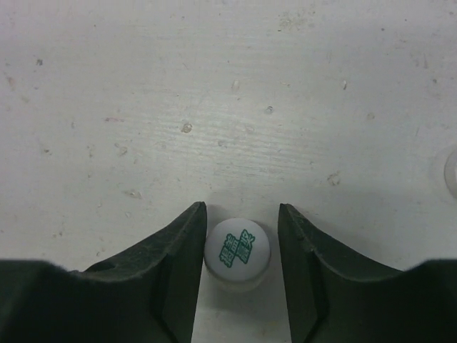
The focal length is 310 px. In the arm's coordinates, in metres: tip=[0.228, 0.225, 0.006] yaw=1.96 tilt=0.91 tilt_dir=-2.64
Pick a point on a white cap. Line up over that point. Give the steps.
White cap: pixel (236, 246)
Going straight down, the gripper lands at: (243, 208)
Gap right in the picture ≈ 0.001 m
Gap up in the picture ≈ -0.014 m
Picture right, in the arm's axes = (cos(yaw), sin(yaw)) = (cos(1.96), sin(1.96)) = (-0.379, 0.925)
Picture up, in the arm's axes = (-sin(yaw), cos(yaw)) = (-0.925, -0.379)
Move = gap right × picture right + gap up × picture up = 0.001 × (-0.379, 0.925) + (-0.014) × (-0.925, -0.379) = (0.013, 0.006) m
Target = tip + move = (0.228, 0.225) + (0.013, 0.006) = (0.241, 0.231) m
Length of the move = √(0.013² + 0.006²) = 0.014 m
Lined up already (within 0.02 m)? 0.014 < 0.02, so yes
